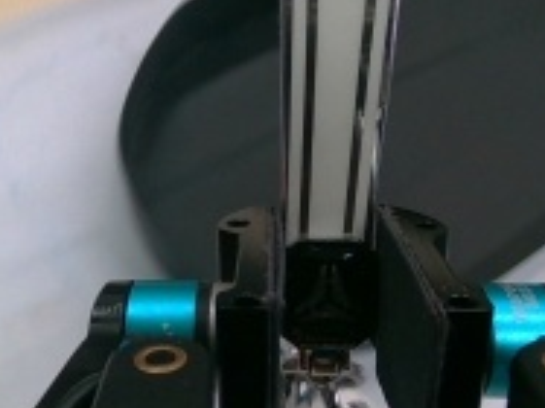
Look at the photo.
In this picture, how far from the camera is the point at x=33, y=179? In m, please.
0.236 m

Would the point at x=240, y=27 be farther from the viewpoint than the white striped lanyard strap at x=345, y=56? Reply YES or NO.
YES

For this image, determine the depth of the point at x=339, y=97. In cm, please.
8.4 cm

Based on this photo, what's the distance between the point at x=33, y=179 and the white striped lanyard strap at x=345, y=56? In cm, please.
18.3 cm

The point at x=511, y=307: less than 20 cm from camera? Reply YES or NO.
YES

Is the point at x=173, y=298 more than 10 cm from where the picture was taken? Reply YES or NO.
NO

